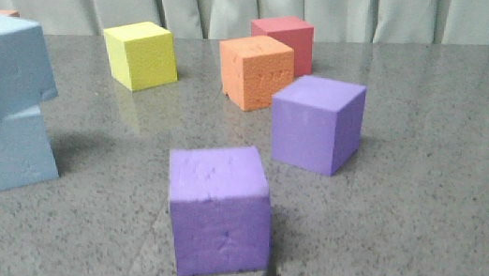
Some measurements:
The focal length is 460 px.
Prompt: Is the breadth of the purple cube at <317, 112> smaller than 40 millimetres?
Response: no

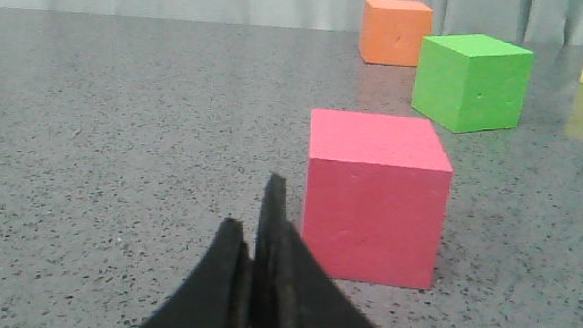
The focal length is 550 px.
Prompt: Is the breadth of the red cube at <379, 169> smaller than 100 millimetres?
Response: yes

